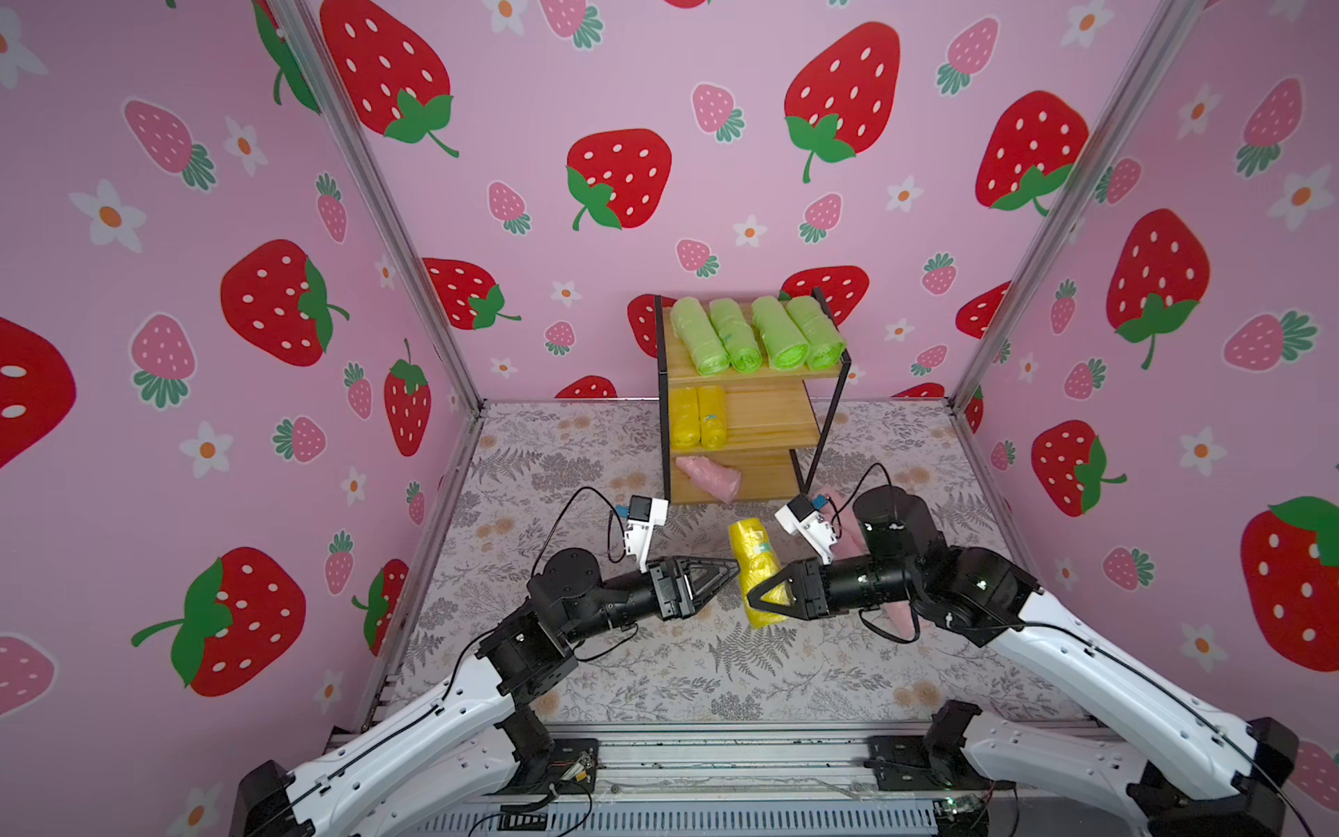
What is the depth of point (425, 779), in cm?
55.2
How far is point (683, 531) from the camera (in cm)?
101.2
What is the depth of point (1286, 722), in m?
0.405
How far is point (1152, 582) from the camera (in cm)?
74.5
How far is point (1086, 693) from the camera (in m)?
0.440
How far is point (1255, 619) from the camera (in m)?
0.607
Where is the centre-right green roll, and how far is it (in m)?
(823, 344), 0.775 m
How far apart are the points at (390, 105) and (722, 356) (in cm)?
64.8
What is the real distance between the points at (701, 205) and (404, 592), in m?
0.914
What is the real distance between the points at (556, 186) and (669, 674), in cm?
85.9
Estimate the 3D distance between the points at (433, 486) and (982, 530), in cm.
114.6
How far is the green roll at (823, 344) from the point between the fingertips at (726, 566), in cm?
37.3
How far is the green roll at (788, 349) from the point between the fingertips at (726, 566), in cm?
35.1
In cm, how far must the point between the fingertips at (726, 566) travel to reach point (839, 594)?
13.8
